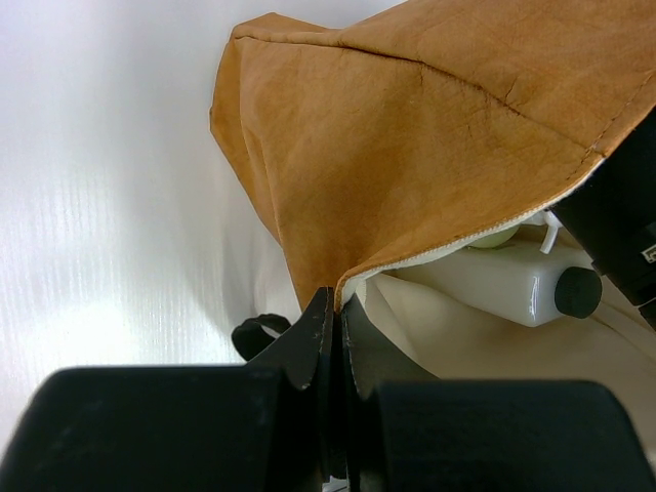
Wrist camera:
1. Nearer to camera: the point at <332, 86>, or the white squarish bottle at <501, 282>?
The point at <332, 86>
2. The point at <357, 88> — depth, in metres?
0.155 metres
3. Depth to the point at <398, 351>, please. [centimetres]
8.9 centimetres
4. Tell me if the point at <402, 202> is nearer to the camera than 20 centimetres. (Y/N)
Y
